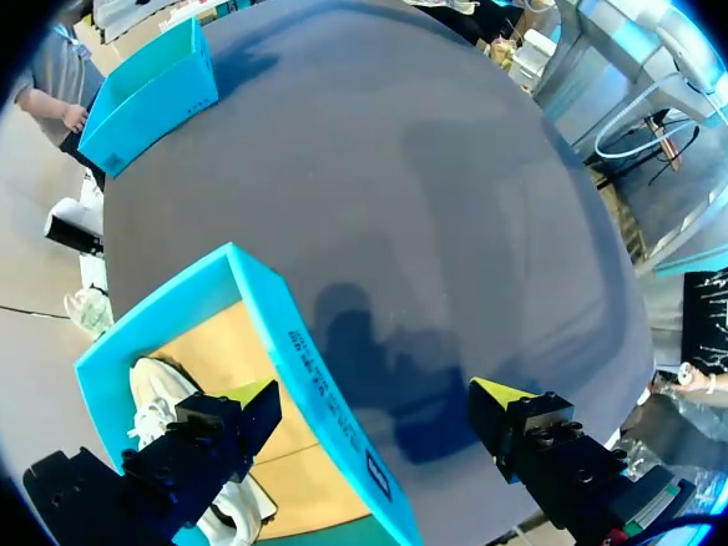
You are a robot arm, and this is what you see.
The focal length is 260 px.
Query: Of pixel (327, 367) and pixel (507, 102), which lies nearer to the camera?
Result: pixel (327, 367)
Query: Quick one: the shoe at (167, 395) nearer the lens than pixel (373, 129)? Write 1 for yes and 0 for no.
Result: 1
Query: Report the point-to-point distance between the shoe at (167, 395) and pixel (507, 102). Report lengths in mm.
Result: 775 millimetres
